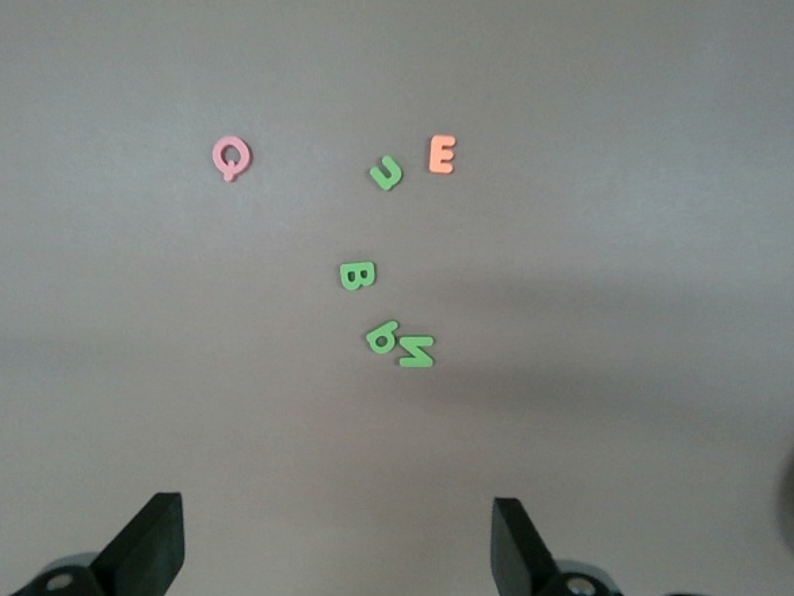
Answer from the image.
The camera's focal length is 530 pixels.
<question>To point directly at the green letters, which way does the arm need to shift in the wrist camera view, upward or downward?</question>
<answer>up</answer>
<question>Project the fingertip-to-green letters vector onto the approach axis: how long is it?</question>
<answer>33.6 centimeters</answer>
